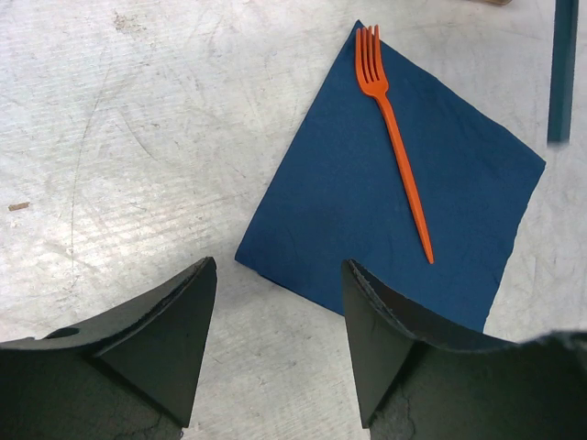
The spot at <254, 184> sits 9.6 inches from the camera.
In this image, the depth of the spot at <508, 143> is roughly 11.8 inches.
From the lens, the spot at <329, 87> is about 10.3 inches away.
